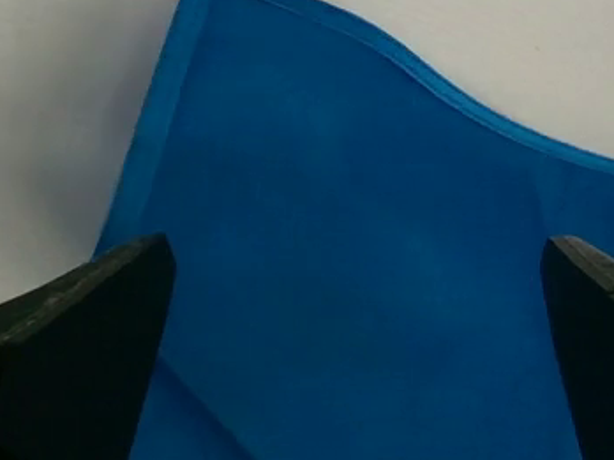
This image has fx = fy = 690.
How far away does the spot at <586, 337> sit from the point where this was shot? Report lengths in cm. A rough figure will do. The photo places the spot at <586, 337> at a depth of 12 cm.
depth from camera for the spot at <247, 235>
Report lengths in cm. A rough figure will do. Measured from the camera, the spot at <247, 235> is 27 cm away.
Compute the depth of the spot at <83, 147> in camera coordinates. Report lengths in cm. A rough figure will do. The range from the camera to the spot at <83, 147> is 25 cm.
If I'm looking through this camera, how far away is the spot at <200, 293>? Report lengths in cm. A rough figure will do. As far as I can tell, the spot at <200, 293> is 27 cm from the camera.
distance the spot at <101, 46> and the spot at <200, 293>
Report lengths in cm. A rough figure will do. Measured point to point, the spot at <101, 46> and the spot at <200, 293> are 10 cm apart.
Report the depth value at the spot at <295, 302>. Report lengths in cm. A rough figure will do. The spot at <295, 302> has a depth from the camera of 28 cm.
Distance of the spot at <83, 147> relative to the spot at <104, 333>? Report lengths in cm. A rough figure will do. Taking depth into account, the spot at <104, 333> and the spot at <83, 147> are 14 cm apart.
